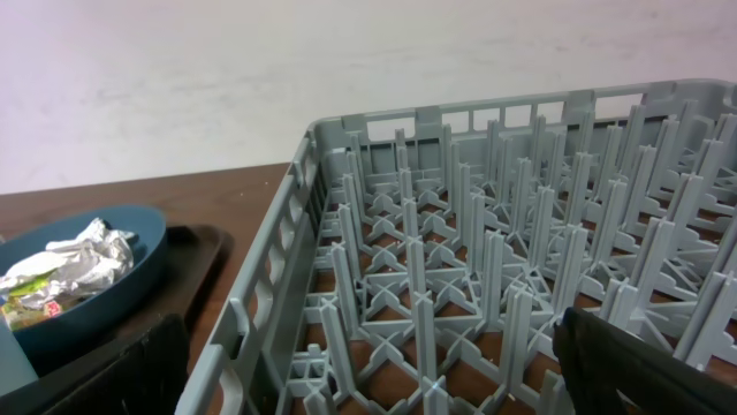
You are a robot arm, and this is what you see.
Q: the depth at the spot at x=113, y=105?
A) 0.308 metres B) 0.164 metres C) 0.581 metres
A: C)
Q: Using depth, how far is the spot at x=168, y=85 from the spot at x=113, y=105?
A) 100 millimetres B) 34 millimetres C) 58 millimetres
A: A)
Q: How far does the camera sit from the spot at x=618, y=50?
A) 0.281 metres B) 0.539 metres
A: B)
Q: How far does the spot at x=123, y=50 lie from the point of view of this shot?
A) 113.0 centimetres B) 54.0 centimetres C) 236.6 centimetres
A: B)
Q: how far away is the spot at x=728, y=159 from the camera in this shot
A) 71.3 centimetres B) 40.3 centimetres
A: B)
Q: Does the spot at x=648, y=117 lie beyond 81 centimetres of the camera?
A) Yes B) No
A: B)
